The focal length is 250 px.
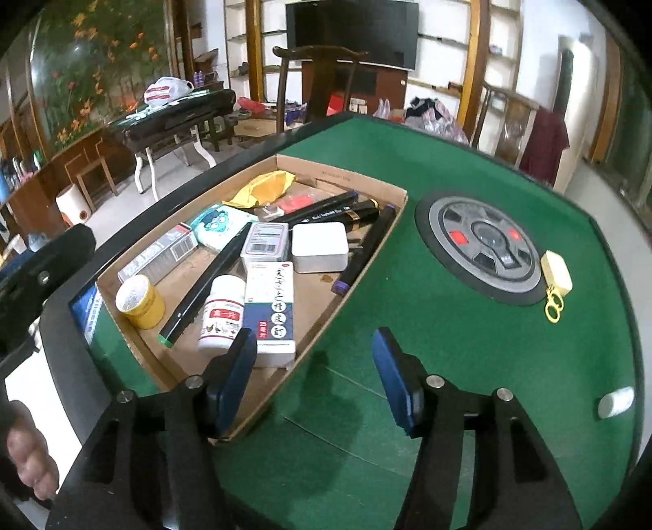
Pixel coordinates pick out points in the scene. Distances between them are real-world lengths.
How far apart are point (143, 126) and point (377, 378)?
1613mm

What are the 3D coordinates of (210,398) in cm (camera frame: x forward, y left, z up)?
(6.7, 3.2, -4.1)

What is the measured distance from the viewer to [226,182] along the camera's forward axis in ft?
0.98

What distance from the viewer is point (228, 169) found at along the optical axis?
1.306 feet

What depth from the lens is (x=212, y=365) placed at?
82mm

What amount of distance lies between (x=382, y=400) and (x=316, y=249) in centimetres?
13.7

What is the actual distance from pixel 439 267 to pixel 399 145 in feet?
1.22

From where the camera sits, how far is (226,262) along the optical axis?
0.736ft

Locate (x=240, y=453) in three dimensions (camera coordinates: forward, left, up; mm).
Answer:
(135, 50, -128)

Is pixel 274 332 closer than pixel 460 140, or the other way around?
pixel 274 332

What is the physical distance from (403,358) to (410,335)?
124 millimetres

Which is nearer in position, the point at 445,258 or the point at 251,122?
the point at 445,258

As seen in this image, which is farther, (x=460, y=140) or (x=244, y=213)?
(x=460, y=140)

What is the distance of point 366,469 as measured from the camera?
0.419ft

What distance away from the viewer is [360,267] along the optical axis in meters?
0.23

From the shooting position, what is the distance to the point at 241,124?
7.305 ft

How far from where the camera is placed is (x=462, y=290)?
228 millimetres
